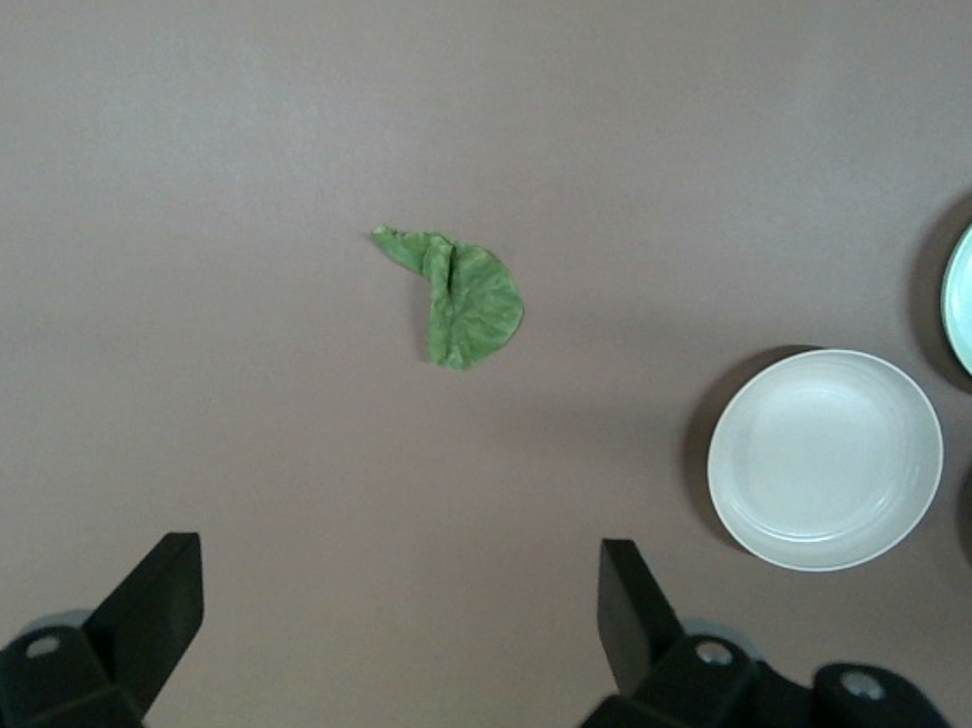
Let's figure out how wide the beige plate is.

Side to side, the width of the beige plate is about 202 mm.

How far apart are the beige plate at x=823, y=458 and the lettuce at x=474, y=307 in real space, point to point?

The beige plate and the lettuce are 335 mm apart.

